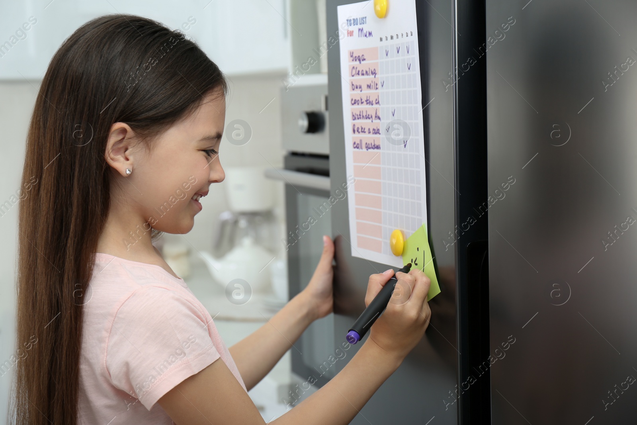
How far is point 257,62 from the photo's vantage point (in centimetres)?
154

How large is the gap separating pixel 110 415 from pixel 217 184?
1.36 metres

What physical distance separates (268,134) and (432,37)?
4.64 feet

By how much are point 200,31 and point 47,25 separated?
0.40 metres

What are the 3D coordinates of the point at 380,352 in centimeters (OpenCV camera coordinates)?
(7, 16, 64)

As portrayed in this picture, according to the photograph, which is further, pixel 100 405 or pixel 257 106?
pixel 257 106

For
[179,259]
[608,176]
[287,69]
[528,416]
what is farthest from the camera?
[179,259]

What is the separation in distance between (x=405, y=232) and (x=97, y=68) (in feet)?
1.31

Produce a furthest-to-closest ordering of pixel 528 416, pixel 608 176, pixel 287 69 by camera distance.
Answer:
1. pixel 287 69
2. pixel 528 416
3. pixel 608 176

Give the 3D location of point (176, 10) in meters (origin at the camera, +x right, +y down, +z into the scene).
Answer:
(-0.40, -0.56, 1.51)

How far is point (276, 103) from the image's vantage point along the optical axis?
1932 mm

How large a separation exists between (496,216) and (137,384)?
0.40 metres

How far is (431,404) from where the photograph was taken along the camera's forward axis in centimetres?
66

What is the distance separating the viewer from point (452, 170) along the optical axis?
1.92ft

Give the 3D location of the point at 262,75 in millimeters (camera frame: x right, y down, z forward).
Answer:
(-174, -429, 1705)

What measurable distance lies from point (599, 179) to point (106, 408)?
0.56 metres

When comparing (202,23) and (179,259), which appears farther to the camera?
(179,259)

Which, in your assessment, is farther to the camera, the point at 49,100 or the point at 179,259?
the point at 179,259

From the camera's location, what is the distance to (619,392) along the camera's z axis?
1.60ft

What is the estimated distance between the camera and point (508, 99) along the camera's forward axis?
1.77 ft

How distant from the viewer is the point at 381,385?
27.2 inches

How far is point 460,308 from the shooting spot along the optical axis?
60cm

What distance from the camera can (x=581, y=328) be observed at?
503mm
